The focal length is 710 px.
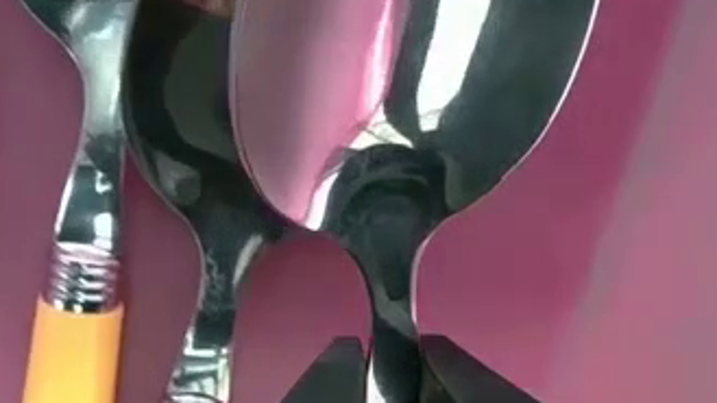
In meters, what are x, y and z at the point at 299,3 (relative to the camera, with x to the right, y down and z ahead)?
(-0.007, -0.024, 0.088)

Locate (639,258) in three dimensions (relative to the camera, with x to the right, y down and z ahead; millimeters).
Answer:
(51, 10, 130)

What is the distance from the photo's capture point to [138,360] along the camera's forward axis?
0.121 meters

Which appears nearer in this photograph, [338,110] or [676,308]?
[338,110]

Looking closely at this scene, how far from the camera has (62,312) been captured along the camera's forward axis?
10.8cm

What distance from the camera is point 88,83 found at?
101mm

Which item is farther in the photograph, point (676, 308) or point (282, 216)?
point (676, 308)

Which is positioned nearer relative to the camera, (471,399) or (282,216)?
(471,399)

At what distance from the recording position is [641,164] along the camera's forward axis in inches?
4.98

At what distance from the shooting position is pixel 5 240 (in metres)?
0.114

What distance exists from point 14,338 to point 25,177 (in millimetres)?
30

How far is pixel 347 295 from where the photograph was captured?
121 mm

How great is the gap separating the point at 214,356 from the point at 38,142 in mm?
44

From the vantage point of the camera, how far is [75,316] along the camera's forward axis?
4.27 inches

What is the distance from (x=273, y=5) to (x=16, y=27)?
44mm

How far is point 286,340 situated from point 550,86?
0.061 meters

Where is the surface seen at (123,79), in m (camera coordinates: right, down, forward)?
(-0.031, -0.016, 0.092)

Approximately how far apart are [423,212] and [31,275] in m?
0.067

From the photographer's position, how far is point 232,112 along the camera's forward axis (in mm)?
93

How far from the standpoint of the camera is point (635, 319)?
134mm

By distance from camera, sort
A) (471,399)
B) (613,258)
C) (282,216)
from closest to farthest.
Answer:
(471,399), (282,216), (613,258)

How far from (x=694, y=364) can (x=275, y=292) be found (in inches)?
3.27

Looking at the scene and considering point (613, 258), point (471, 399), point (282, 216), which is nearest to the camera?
point (471, 399)
